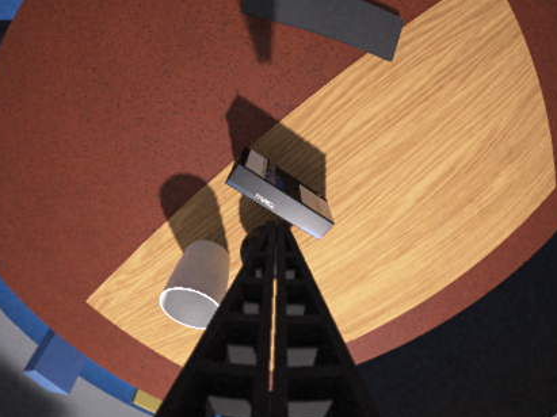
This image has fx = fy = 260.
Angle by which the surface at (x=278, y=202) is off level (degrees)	0°
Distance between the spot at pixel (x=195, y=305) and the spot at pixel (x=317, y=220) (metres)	0.129 meters
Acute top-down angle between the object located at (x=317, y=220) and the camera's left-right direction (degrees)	35°
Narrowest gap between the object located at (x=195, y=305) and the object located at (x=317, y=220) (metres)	0.069 meters
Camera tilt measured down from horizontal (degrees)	60°
